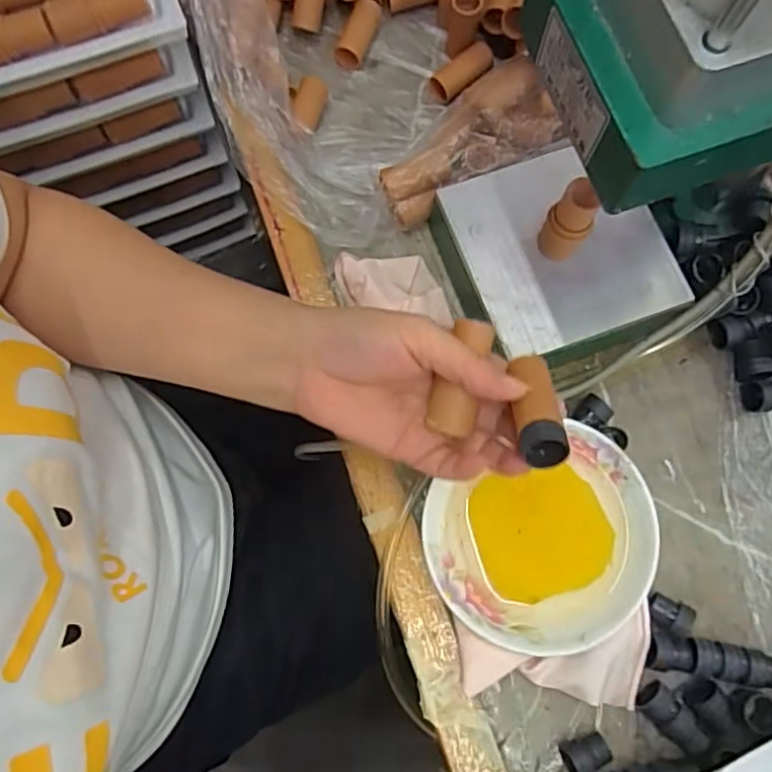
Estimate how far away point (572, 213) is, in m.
0.354
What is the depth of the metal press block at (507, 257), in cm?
41.3
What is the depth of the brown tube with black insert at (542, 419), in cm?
29.6
